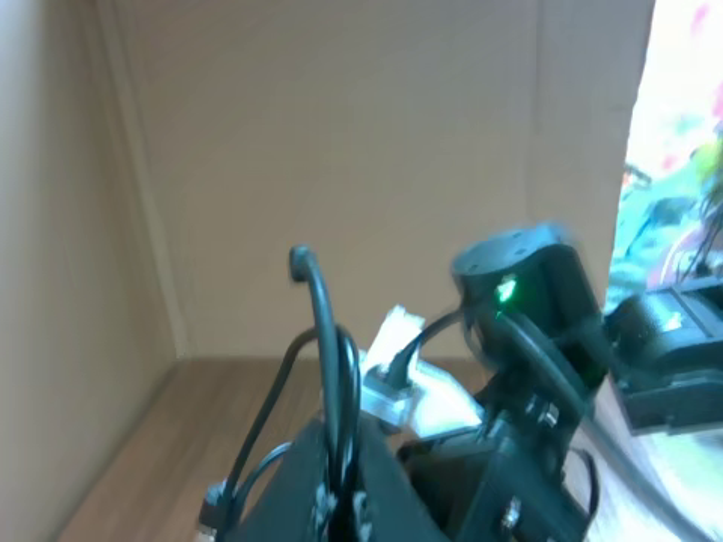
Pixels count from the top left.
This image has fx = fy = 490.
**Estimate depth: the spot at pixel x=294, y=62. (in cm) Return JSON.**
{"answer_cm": 73.6}

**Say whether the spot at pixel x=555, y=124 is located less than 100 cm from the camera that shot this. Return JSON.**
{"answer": true}

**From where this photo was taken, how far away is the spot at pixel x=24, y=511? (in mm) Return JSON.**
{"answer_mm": 562}

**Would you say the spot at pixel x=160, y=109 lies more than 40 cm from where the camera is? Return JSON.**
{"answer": true}

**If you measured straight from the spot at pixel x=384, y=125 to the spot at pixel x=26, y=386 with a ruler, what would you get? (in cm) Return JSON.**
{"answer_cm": 60.3}

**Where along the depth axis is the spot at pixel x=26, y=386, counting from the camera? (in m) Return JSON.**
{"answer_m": 0.572}

